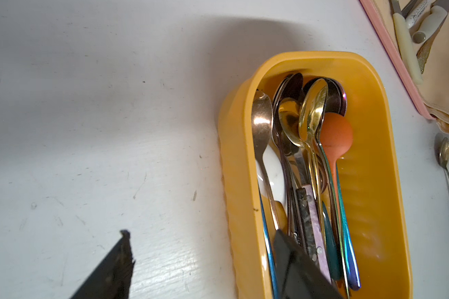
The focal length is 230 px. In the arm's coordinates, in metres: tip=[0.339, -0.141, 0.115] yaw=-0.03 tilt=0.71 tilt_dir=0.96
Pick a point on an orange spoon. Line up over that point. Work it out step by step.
Orange spoon: pixel (336, 137)
Spot straight below the gripper: (150, 196)
Error right in the image ~ 0.176 m
Error up in the image ~ 0.043 m
Image right, in the arm's axes = (cos(yaw), sin(yaw)) = (cos(-0.03), sin(-0.03)) = (1.000, -0.030)
Image up, in the arm's axes = (-sin(yaw), cos(yaw)) = (0.030, 1.000)
Move = error right * image right + error up * image up = 0.176 * (1.000, -0.030) + 0.043 * (0.030, 1.000) = (0.177, 0.038) m
New position = tip + move = (0.339, -0.141) + (0.177, 0.038) = (0.516, -0.103) m
Length of the move = sqrt(0.177**2 + 0.038**2) = 0.181 m
Lined up to begin with (within 0.02 m)? 0.181 >= 0.02, so no
